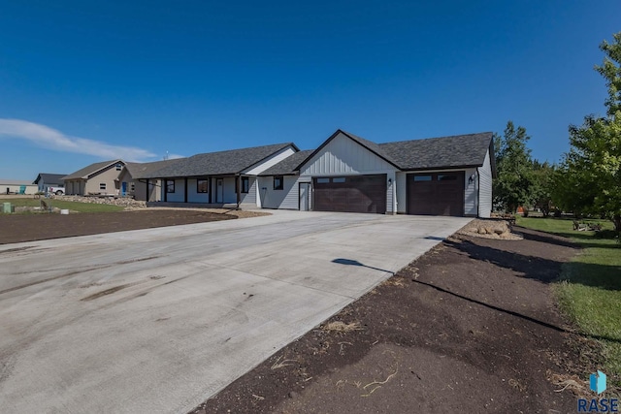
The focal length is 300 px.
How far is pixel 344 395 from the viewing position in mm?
2391

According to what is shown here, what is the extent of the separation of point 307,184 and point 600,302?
63.6 ft

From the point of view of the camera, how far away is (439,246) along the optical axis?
315 inches

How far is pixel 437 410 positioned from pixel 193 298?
3.45m

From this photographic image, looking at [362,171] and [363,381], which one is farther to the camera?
[362,171]

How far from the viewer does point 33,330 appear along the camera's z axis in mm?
3355

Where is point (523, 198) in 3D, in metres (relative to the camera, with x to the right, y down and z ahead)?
(15.90, -0.65, 22.03)

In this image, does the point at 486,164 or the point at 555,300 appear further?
the point at 486,164

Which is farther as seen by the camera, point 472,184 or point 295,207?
point 295,207

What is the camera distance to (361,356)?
9.65 feet

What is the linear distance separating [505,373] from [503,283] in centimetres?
315

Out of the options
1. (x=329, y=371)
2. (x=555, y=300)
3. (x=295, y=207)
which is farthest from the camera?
(x=295, y=207)

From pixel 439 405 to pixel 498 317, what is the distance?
2209 millimetres

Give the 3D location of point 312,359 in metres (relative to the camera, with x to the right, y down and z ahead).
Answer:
(0.02, 1.48, 2.87)

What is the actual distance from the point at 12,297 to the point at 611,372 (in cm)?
743

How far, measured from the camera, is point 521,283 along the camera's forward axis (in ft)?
18.0

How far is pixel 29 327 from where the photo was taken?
135 inches

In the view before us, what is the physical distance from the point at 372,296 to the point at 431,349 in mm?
1378

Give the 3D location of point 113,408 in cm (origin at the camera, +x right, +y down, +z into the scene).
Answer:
(-146, 149, 218)

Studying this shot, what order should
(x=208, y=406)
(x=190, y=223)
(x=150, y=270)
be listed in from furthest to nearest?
(x=190, y=223) > (x=150, y=270) > (x=208, y=406)

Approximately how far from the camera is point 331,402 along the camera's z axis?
2303 millimetres

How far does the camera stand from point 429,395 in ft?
7.94

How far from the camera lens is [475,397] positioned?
2.42 m
